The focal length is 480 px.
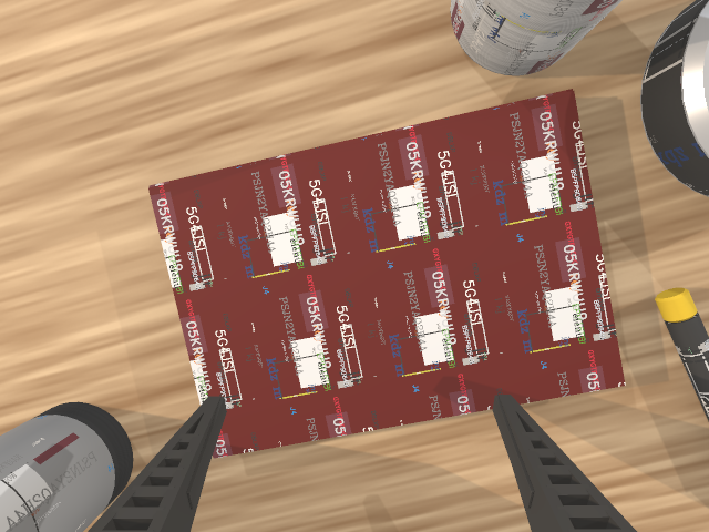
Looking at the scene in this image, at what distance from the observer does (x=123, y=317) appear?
0.702 feet

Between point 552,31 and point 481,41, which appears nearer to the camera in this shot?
point 552,31

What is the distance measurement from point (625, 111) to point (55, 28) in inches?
9.51

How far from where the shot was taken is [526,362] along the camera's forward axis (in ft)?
0.620

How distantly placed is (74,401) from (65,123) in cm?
12.5

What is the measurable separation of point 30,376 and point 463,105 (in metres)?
0.228

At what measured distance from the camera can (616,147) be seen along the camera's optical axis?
7.63 inches

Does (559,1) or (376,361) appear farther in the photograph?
(376,361)

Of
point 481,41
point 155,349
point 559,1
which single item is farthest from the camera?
point 155,349

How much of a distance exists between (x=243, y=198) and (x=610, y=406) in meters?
0.177

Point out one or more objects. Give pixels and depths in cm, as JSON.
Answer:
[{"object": "book", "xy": [393, 276], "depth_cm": 18.9}]

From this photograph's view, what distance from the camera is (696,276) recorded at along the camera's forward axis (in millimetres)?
196

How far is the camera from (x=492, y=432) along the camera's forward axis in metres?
0.207

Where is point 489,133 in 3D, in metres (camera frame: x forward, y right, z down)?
(0.182, 0.052, -0.051)

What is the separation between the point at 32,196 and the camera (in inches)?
8.34

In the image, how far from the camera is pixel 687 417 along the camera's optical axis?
20.1cm

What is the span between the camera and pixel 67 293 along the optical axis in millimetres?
215

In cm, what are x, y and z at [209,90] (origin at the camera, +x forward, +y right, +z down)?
(20.3, -6.2, -7.5)
